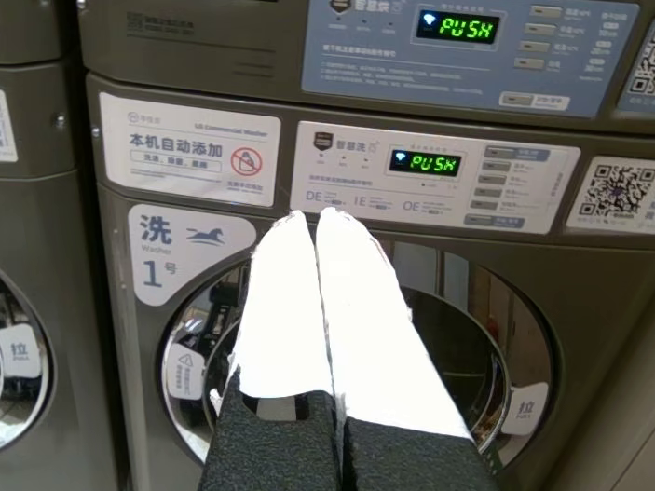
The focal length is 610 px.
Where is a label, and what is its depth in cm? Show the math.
Pixel: (192, 152)
Opposite edges: (102, 139), (275, 163)
Size in pixels = √((275 - 102)² + (163 - 139)²) = 175 px
Physical size ≈ 19.0 cm
Distance from the camera = focal length × physical size / size in pixels = 610 × 19.0 / 175 = 66.2 cm
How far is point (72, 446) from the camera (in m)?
1.015
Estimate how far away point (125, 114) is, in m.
0.630
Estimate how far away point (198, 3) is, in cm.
55.0
